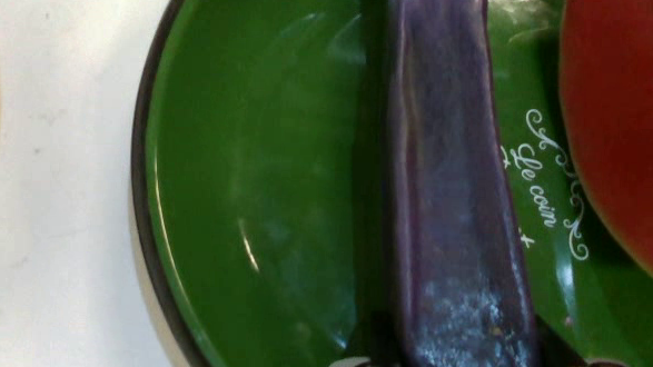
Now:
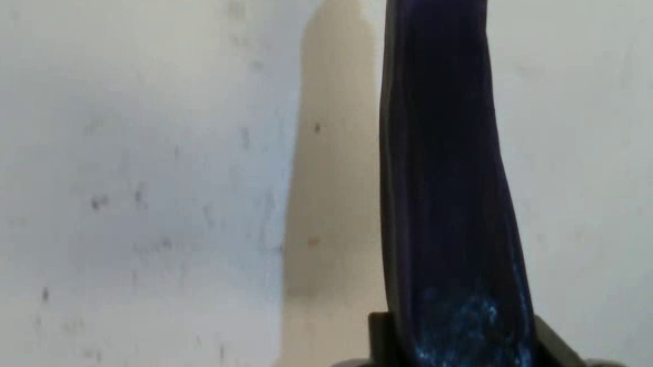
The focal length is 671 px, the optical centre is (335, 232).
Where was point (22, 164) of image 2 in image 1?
out of view
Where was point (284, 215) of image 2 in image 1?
out of view
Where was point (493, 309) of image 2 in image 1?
moved
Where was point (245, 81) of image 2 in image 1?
out of view
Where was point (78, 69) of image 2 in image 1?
out of view
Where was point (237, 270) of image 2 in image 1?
out of view
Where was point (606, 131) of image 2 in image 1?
out of view
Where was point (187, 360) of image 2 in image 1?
out of view
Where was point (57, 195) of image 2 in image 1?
out of view
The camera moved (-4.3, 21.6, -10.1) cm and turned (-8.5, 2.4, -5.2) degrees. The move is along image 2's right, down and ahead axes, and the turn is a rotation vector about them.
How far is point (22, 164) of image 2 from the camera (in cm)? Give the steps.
In image 1: out of view, so can't triangulate
Depth by eye: about 26.2 cm
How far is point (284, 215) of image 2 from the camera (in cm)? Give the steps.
In image 1: out of view, so can't triangulate
Depth by eye: about 27.6 cm
